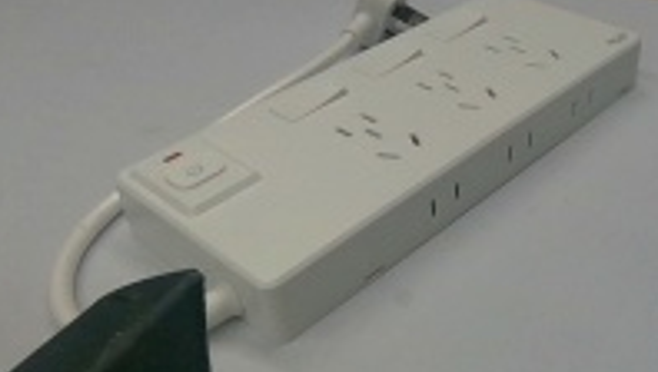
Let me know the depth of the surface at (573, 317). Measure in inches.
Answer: approx. 8.5 in
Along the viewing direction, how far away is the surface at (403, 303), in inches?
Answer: approx. 9.0 in
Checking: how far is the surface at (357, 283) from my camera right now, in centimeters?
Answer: approx. 23.3 cm
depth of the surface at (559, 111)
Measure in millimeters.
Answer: approx. 284 mm
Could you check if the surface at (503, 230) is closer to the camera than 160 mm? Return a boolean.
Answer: false
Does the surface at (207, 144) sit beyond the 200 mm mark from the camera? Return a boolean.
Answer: true
